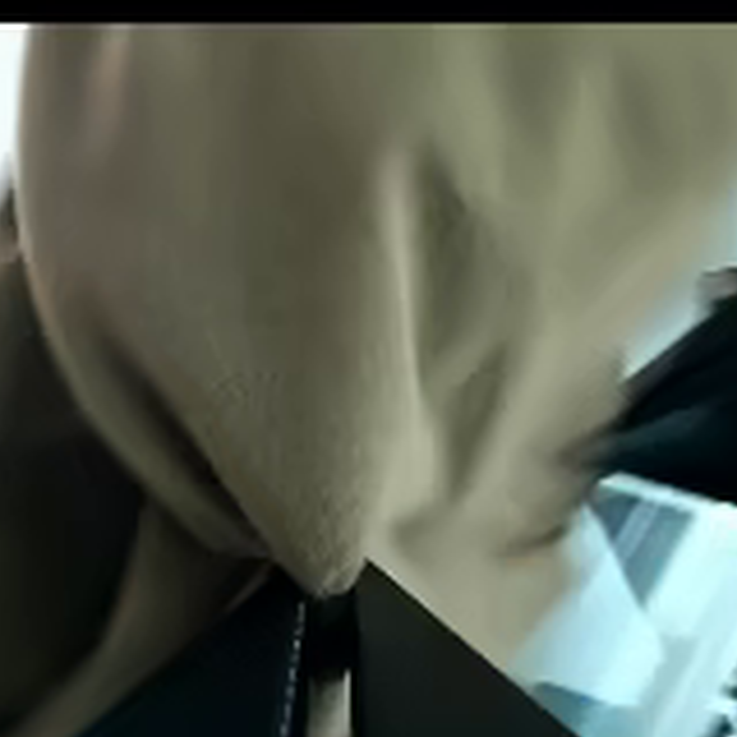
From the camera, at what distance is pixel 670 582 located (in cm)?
57.9

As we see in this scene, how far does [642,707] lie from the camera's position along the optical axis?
0.576m

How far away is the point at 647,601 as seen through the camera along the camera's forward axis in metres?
0.560

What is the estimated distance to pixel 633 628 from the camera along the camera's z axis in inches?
21.60
